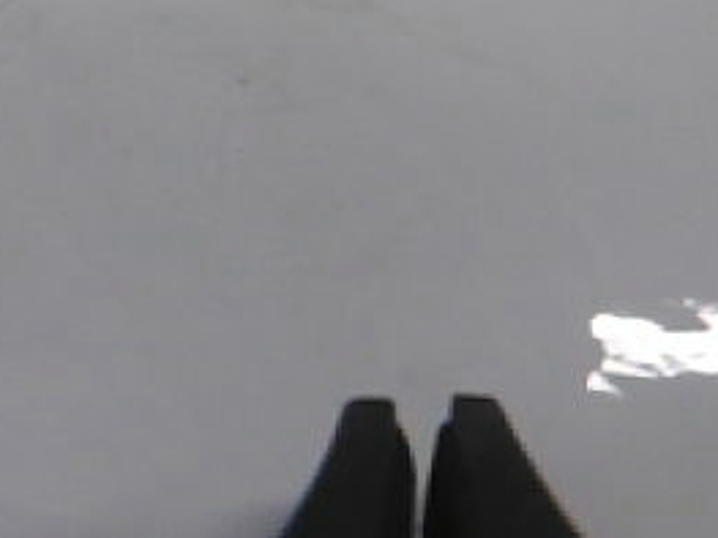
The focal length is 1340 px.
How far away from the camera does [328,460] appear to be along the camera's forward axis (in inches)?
4.02

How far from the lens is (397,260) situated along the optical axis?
14.6 cm

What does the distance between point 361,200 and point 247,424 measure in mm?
27

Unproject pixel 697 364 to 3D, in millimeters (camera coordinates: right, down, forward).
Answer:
(36, 10, 143)

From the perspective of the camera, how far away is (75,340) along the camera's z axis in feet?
0.491

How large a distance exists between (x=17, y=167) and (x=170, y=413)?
0.104 feet

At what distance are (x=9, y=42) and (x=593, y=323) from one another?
0.071m

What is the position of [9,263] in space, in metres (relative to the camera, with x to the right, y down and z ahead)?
(-0.038, -0.001, 0.150)

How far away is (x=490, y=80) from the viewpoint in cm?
14.5

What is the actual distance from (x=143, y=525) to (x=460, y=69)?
0.195 ft

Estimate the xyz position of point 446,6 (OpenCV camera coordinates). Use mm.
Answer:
(10, -29, 145)

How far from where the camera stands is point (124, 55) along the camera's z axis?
0.149m

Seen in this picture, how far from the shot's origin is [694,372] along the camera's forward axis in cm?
14.3

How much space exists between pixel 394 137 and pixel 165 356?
0.112 ft

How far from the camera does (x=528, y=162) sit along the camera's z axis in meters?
0.144

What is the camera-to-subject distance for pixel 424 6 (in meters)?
0.145

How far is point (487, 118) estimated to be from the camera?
0.145 meters

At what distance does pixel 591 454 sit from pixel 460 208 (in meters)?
0.029
